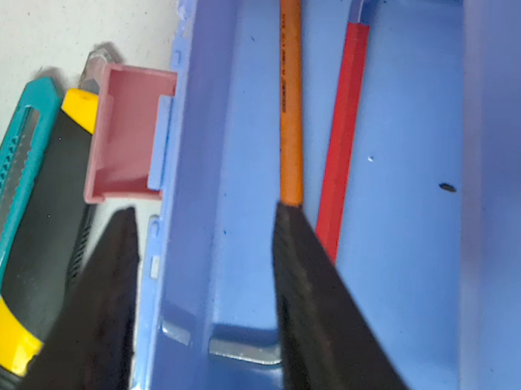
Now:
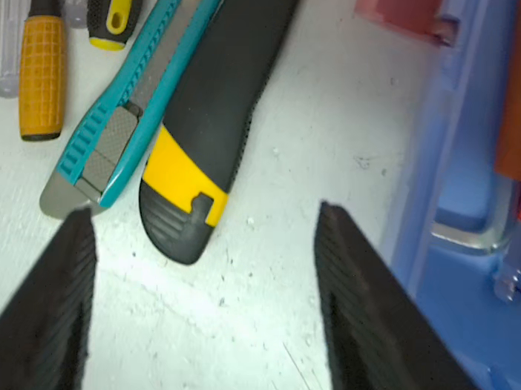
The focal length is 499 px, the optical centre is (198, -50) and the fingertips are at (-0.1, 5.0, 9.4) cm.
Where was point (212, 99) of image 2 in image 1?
[36, 263]
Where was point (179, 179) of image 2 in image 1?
[15, 347]
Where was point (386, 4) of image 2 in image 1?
[102, 187]
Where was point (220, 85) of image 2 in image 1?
[43, 248]
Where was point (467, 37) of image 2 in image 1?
[166, 202]
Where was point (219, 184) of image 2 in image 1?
[48, 345]
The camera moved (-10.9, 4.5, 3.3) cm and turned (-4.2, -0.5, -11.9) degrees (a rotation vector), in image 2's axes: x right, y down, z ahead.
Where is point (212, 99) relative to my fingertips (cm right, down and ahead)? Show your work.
Same point in image 1: (36, 263)
Lens distortion: small
Corrected for the turn = (36, 263) rotated by (4.2, 0.5, 11.9) degrees = (-8, 176)
Disparity in x = -8 - 212 = -220 px
Pixels from centre = -8 - 198 = -206 px
Depth = (focal length * move right - pixels from centre * move ahead) / disparity = (499 * (-10.9) - (-206) * 3.3) / (-220) = (-5439.1 - (-679.8)) / (-220) = -4759.3 / (-220) = 21.6 cm
Right of the camera ≈ 0.6 cm
Down from the camera ≈ 6.0 cm
Offset = (right, down, depth) - fingertips = (0.6, 6.0, 21.6) - (-0.1, 5.0, 9.4) = (0.7, 1.0, 12.2) cm
Between the fingers? no
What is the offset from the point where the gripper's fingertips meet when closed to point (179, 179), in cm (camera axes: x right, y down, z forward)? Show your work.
Same point in image 1: (15, 347)
Lens distortion: small
Corrected for the turn = (15, 347) rotated by (4.2, 0.5, 11.9) degrees = (-41, 247)
Disparity in x = -41 - 179 = -220 px
Pixels from centre = -41 - 198 = -239 px
Depth = (focal length * move right - pixels from centre * move ahead) / disparity = (499 * (-10.9) - (-239) * 3.3) / (-220) = (-5439.1 - (-788.7)) / (-220) = -4650.4 / (-220) = 21.1 cm
Right of the camera ≈ -0.8 cm
Down from the camera ≈ 9.1 cm
Offset = (right, down, depth) - fingertips = (-0.8, 9.1, 21.1) - (-0.1, 5.0, 9.4) = (-0.7, 4.1, 11.7) cm
Between the fingers? no
